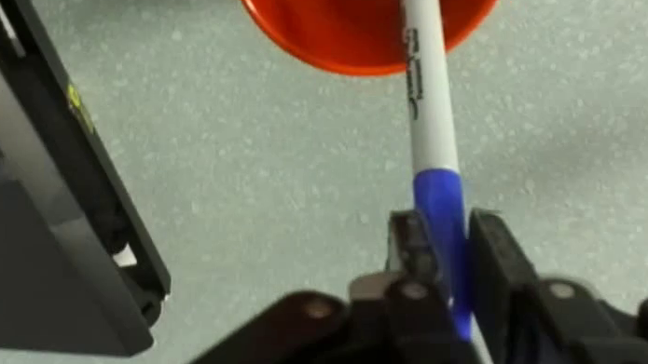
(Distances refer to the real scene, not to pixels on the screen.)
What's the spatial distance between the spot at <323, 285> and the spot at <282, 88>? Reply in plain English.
Around 0.134 meters, point to point.
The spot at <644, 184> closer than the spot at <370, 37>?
No
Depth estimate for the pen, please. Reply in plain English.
About 0.187 meters.
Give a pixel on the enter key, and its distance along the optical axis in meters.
The camera can't see the enter key from here.
